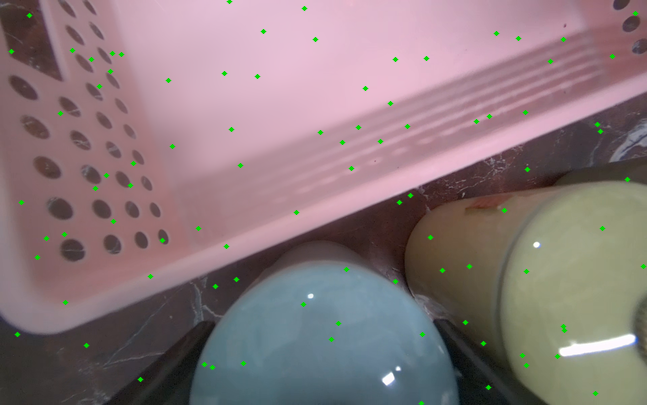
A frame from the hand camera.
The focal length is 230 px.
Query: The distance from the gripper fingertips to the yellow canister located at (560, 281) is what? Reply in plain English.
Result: Roughly 0.080 meters.
